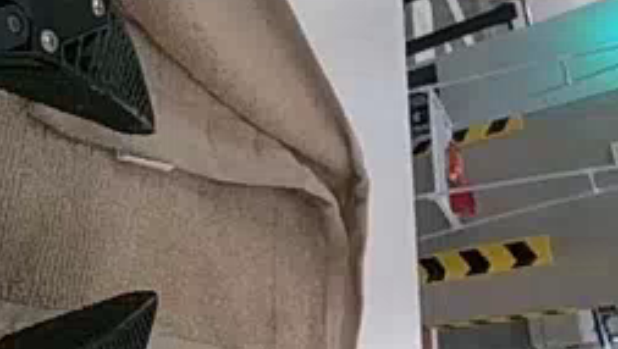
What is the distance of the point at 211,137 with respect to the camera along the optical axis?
0.29m

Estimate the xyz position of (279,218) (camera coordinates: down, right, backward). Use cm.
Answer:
(2.9, -1.9, -34.7)

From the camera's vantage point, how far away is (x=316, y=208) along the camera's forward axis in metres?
0.38

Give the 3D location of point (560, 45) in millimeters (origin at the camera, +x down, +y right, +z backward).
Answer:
(-610, 1186, -2461)

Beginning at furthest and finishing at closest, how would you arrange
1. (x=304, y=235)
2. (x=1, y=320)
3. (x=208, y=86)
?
(x=304, y=235) > (x=208, y=86) > (x=1, y=320)

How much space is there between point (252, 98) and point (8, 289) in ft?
0.51

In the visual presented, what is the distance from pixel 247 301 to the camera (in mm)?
297

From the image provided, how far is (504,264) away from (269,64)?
6.649 ft

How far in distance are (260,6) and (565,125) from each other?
2.26m

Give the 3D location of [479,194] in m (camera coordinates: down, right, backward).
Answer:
(0.087, 0.751, -2.283)

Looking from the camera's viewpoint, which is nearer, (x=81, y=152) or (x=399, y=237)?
(x=81, y=152)

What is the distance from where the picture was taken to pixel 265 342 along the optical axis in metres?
0.30

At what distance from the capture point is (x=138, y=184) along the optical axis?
9.88 inches

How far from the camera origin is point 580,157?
213.5 cm

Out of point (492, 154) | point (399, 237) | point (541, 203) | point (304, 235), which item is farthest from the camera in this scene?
point (492, 154)

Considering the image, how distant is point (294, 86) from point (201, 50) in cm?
6.1

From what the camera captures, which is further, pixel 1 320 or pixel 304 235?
pixel 304 235

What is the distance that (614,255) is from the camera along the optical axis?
2005 millimetres

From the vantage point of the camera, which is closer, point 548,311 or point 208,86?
point 208,86

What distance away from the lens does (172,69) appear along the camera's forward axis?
28.4 cm

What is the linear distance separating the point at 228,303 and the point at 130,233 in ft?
0.23

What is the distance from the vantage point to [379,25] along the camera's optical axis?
0.67m

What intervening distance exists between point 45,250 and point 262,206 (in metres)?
0.15
